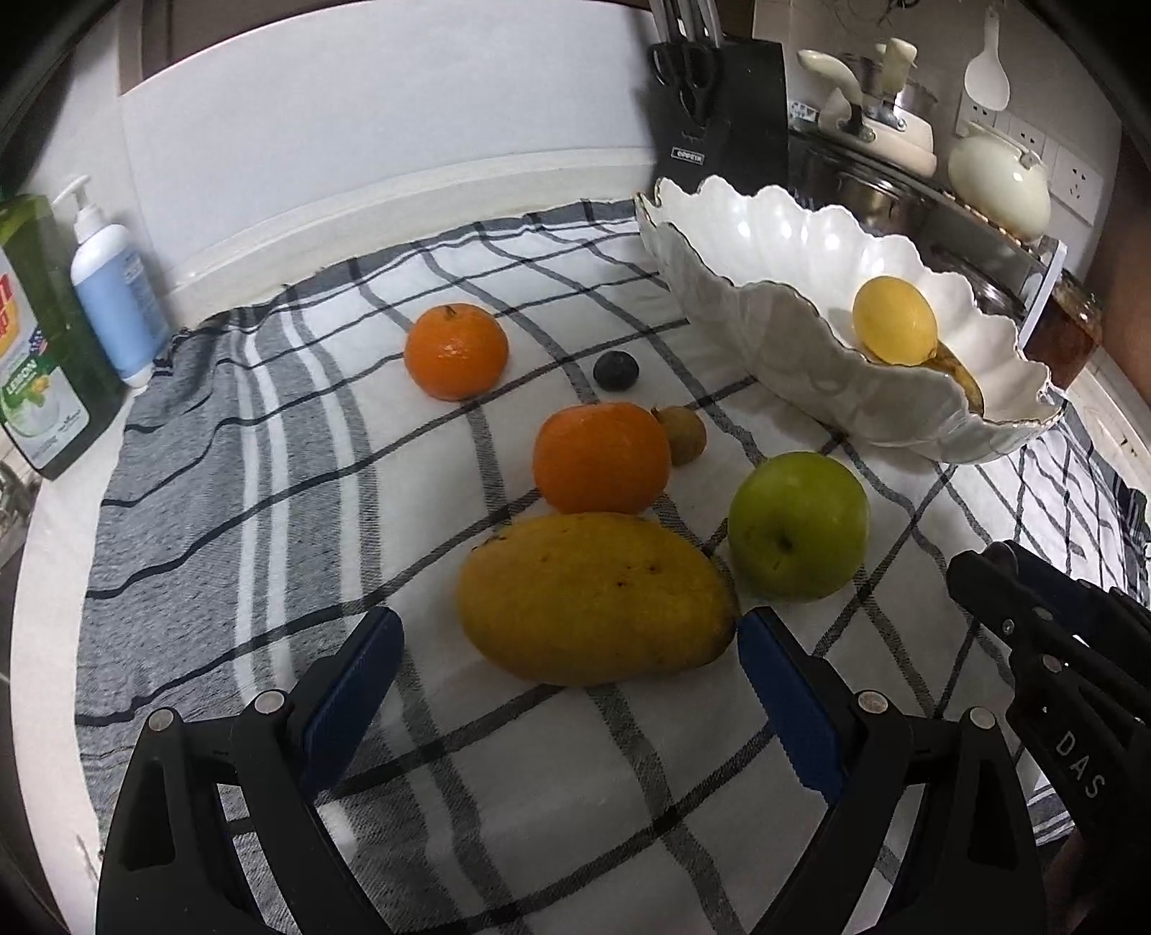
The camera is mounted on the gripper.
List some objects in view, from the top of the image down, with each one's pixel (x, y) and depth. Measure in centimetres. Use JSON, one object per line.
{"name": "white scalloped bowl", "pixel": [776, 280], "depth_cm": 28.0}
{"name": "yellow lemon", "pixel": [892, 318], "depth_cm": 19.5}
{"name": "blueberry", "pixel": [615, 370], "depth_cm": 19.8}
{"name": "small brown longan", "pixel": [685, 430], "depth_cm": 16.5}
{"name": "green apple", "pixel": [798, 524], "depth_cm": 11.4}
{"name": "yellow mango", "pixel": [585, 599], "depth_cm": 10.4}

